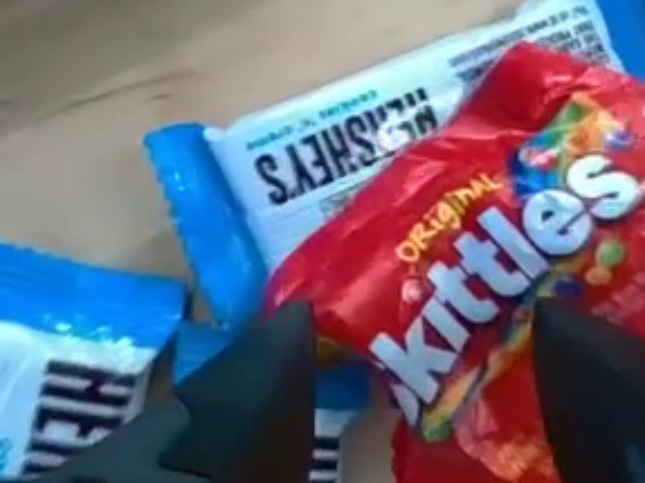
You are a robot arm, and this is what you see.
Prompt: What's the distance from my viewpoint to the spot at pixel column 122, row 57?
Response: Approximately 0.130 m.

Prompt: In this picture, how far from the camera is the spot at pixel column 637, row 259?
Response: Approximately 0.112 m.

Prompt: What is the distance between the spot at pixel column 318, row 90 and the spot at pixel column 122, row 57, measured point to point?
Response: Approximately 0.035 m.

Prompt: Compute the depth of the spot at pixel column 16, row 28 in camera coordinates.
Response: Approximately 0.129 m.

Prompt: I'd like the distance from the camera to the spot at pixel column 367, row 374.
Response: Approximately 0.126 m.

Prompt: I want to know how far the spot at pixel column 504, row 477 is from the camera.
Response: Approximately 0.116 m.

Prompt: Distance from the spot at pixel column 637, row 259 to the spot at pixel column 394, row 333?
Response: Approximately 0.040 m.

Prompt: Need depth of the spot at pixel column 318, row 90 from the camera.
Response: Approximately 0.127 m.

